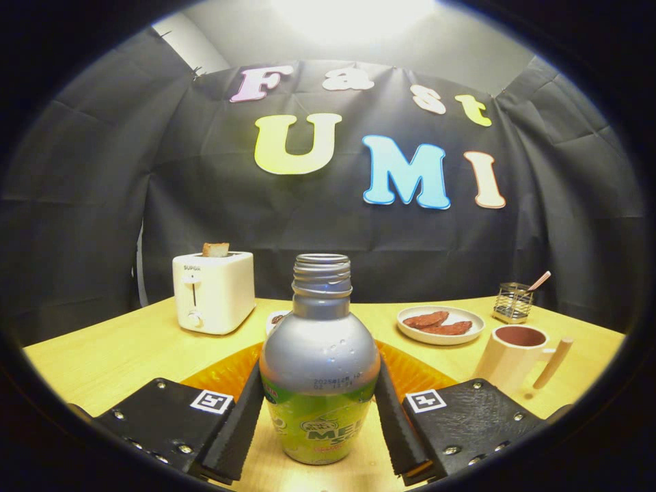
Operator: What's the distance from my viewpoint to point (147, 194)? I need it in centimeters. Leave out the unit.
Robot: 63.6
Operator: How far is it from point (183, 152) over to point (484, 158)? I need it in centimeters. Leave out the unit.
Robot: 124.5
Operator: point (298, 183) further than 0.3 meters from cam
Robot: yes
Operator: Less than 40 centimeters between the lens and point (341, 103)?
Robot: no
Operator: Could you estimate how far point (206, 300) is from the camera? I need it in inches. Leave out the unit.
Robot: 12.8
